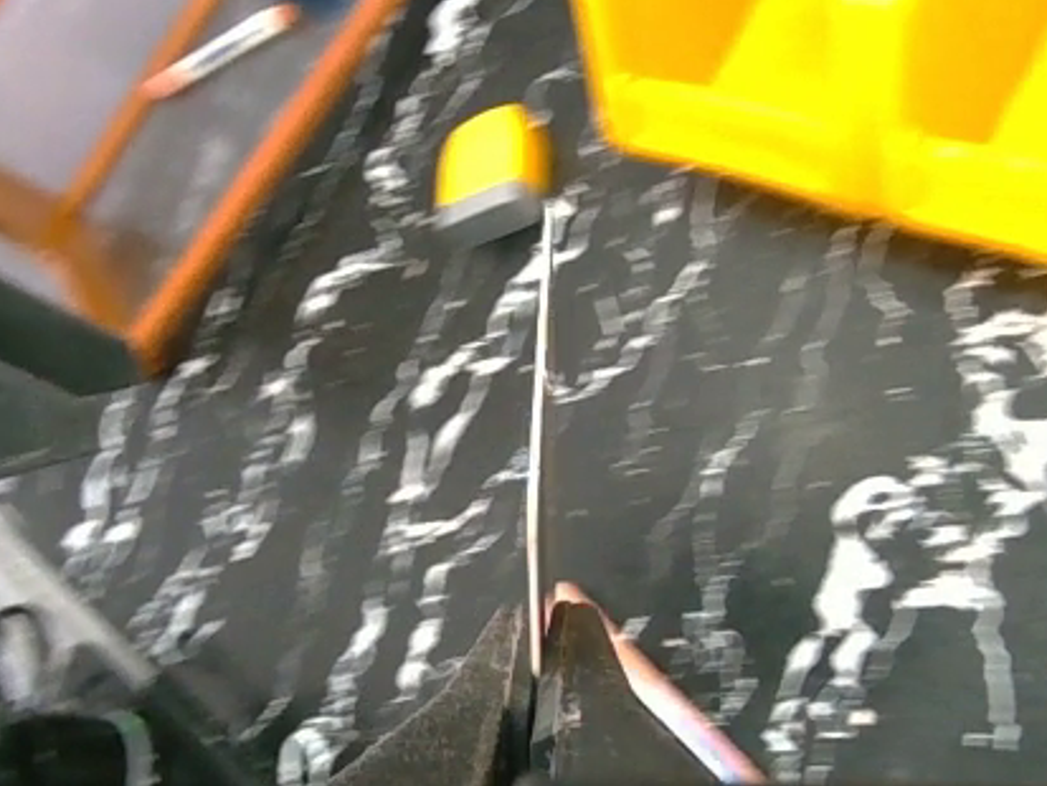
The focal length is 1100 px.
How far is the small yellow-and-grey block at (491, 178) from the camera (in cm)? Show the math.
Real size ≈ 5.5 cm
Endpoints: (491, 110), (491, 239)
Apparent size = 239 - 110 = 129 px
Distance from the camera = focal length × real size / apparent size = 1100 × 5.5 / 129 = 46.9 cm
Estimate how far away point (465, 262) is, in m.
0.489
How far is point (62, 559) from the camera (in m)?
0.643
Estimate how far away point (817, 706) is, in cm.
34.0
